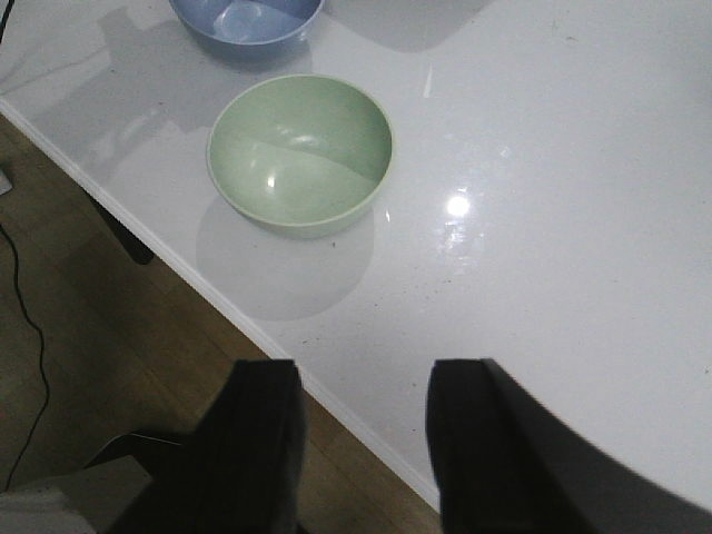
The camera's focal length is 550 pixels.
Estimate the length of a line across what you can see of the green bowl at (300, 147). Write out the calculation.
Physical size: about 12.6 cm
Opposite edges: (227, 106), (372, 196)
Size in the image = sqrt((372 - 227)^2 + (196 - 106)^2) = 171 px
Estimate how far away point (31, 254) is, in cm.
122.4
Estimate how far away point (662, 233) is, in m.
0.423
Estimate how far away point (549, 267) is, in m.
0.410
